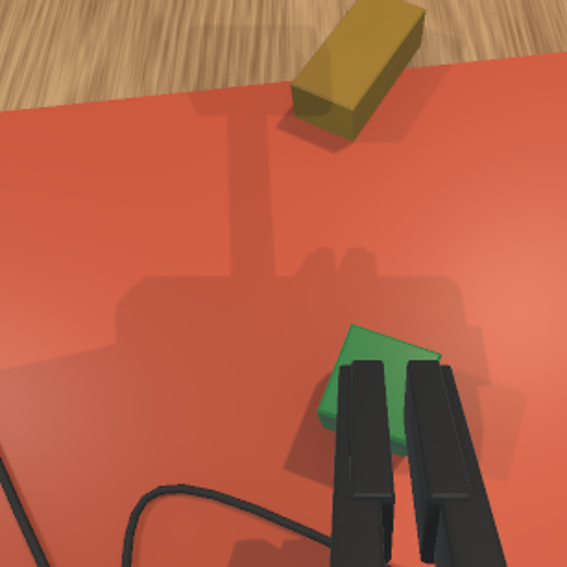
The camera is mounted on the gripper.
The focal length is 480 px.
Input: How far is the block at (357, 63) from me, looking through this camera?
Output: 251 mm
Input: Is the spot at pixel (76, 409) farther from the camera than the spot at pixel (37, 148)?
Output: no
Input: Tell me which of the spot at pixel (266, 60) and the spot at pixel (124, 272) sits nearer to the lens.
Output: the spot at pixel (124, 272)
